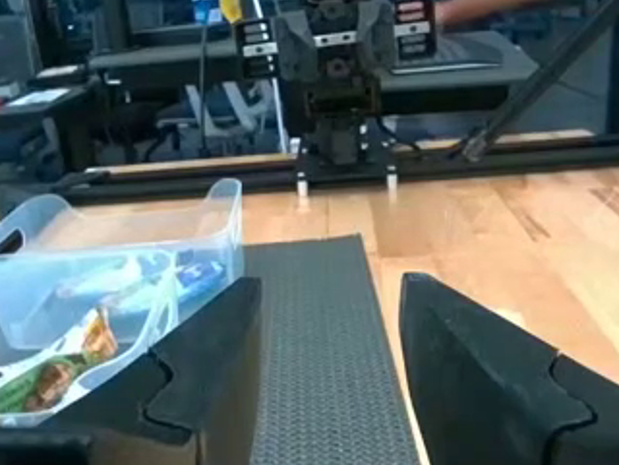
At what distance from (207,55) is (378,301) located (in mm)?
727

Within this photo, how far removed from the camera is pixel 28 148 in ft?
10.771

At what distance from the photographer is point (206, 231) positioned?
679 mm

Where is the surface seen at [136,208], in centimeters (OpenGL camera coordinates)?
(-21.5, 3.0, -76.7)

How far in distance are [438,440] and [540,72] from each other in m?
0.722

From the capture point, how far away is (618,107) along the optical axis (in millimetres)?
819

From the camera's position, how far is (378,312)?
49.4 cm

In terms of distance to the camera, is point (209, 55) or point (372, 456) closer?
point (372, 456)

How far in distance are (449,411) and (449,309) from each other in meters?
0.015

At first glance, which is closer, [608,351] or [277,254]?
[608,351]

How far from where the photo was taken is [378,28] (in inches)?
21.97

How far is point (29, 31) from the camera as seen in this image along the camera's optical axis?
311.2 centimetres

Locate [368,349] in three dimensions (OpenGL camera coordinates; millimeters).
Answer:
(40, -81, -446)

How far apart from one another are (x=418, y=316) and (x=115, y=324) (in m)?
0.411

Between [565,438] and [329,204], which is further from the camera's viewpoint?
[329,204]

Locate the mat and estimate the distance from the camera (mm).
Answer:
(322,372), 425 mm

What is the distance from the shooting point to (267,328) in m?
0.484

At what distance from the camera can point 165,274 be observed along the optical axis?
0.494 meters
